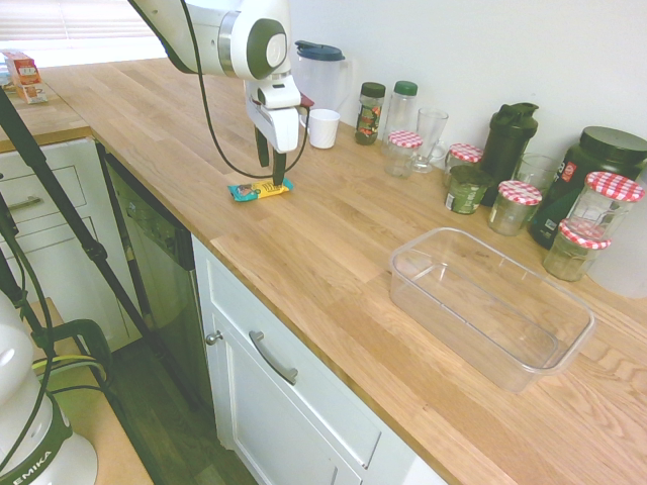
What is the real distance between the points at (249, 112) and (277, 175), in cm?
15.0
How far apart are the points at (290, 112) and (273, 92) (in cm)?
4.3
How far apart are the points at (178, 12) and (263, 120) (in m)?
0.23
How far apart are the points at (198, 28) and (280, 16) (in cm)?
13.4
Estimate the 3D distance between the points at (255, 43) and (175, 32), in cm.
11.8
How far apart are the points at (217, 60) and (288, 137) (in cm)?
17.0
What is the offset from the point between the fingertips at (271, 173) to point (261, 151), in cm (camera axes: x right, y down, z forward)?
-2.2, -4.8, 0.4
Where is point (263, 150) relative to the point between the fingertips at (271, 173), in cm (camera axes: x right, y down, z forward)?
-1.8, -5.1, 0.4
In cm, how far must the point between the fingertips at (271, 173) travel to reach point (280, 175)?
5.5
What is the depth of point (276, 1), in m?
0.62
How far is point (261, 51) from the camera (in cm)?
57.9
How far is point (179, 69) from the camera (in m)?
0.64
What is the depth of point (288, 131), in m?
0.70
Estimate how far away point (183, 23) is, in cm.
58.1
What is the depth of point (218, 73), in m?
0.62
